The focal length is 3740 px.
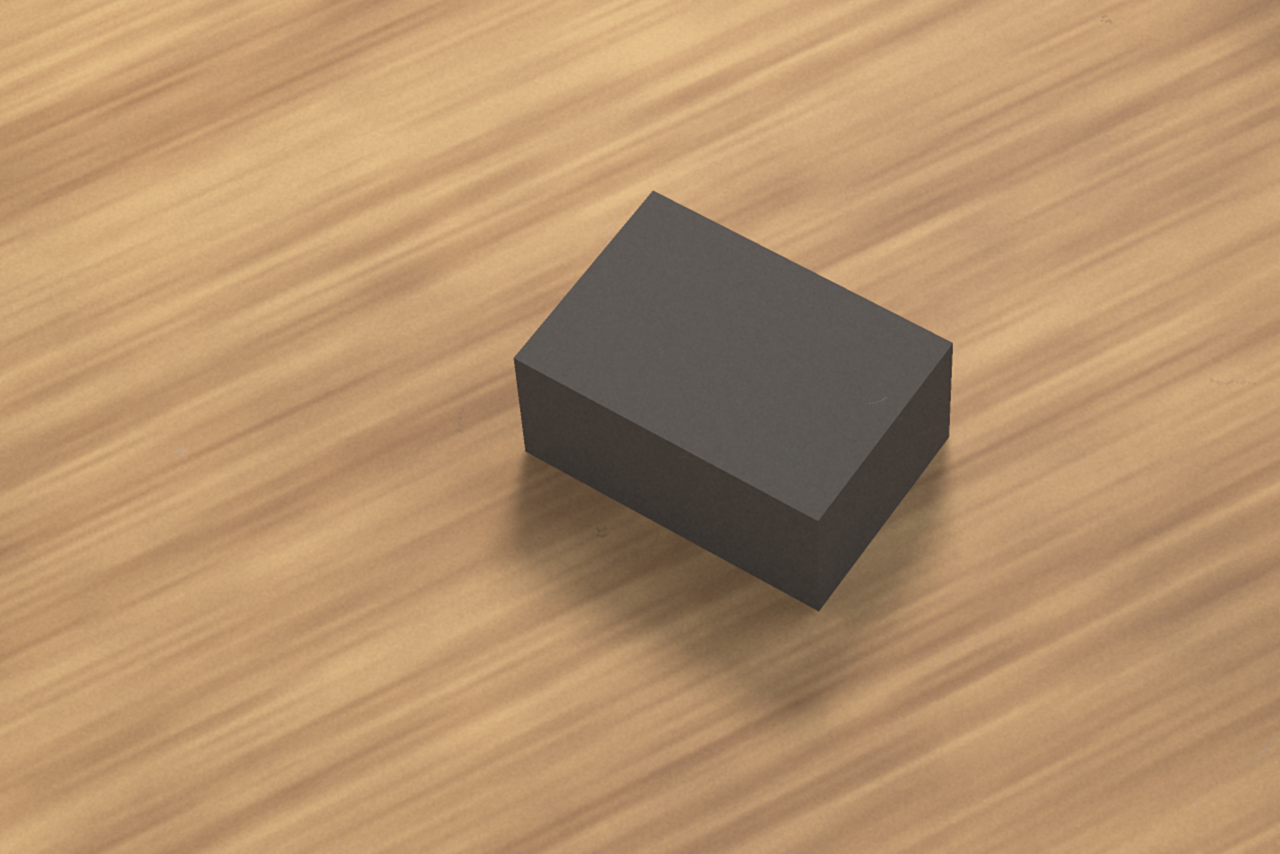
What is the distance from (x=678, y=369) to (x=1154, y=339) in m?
0.10

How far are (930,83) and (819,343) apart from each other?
0.09 meters

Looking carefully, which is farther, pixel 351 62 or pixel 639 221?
pixel 351 62

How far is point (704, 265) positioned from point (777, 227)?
0.147 ft

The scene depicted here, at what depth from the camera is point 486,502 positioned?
682 millimetres

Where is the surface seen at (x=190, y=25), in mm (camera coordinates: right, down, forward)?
(-90, -80, 749)

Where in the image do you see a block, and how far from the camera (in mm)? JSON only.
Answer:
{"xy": [735, 398], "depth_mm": 656}

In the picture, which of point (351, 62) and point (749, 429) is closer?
point (749, 429)

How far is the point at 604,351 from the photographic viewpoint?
2.176 ft

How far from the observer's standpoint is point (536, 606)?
669 mm

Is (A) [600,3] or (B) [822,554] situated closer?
(B) [822,554]

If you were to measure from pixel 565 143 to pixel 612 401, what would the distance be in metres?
0.09

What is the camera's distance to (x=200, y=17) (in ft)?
2.46

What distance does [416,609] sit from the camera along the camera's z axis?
67.0 centimetres

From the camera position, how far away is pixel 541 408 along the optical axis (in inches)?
26.43

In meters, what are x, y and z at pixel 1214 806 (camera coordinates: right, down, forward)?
(0.098, 0.065, 0.641)

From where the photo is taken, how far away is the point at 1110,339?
696 mm

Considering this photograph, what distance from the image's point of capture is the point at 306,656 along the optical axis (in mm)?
666
